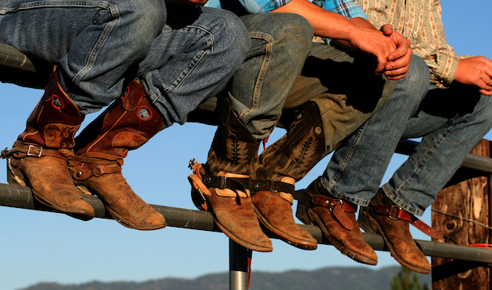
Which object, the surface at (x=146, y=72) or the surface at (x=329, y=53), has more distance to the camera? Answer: the surface at (x=329, y=53)
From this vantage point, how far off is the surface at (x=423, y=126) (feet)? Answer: approx. 8.1ft
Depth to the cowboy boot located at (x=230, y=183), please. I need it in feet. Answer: approx. 6.6ft
